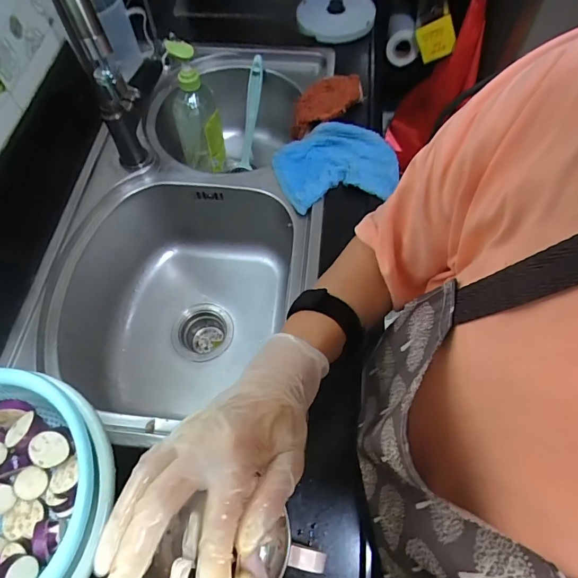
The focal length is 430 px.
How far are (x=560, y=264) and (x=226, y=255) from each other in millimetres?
658

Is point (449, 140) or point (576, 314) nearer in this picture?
point (576, 314)

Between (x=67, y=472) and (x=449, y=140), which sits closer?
(x=449, y=140)

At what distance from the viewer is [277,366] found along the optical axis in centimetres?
31.1

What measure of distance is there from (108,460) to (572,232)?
1.380 ft

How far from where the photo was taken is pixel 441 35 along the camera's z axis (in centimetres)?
101.4

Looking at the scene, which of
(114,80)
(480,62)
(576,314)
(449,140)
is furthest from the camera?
(480,62)

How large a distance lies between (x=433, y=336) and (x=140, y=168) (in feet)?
1.963

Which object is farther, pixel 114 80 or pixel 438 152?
pixel 114 80

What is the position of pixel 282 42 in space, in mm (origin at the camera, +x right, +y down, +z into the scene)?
(-12, -488, 843)

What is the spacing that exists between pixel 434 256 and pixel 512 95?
0.127 meters

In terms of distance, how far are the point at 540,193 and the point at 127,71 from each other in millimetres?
760

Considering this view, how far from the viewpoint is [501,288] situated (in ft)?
0.779

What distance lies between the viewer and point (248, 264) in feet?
2.682

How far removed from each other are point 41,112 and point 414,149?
90.2 centimetres

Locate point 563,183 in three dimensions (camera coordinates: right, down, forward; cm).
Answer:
(13.6, -5.2, 21.1)

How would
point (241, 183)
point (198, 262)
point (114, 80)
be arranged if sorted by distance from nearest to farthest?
point (114, 80) < point (241, 183) < point (198, 262)

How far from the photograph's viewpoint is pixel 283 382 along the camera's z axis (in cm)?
29.9

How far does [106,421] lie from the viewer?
0.526m

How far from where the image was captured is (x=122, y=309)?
0.775 metres

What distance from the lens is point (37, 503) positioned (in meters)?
0.449

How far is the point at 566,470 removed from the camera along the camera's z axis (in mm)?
203

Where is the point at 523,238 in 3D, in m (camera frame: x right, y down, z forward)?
(0.128, -0.027, 0.233)
